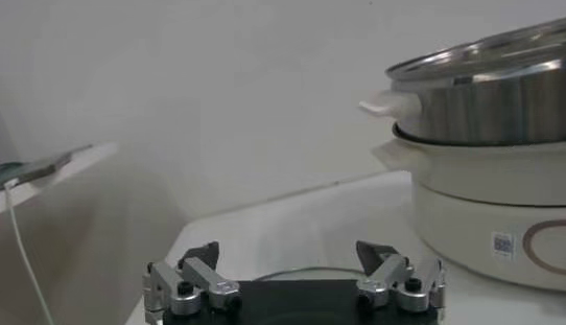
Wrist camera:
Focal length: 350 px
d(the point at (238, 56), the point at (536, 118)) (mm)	514
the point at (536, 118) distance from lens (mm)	265
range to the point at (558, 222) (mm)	278
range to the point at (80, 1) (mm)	637
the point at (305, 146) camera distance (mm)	710
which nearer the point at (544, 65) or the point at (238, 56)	point at (544, 65)
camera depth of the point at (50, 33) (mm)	651
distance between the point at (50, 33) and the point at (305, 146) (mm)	547
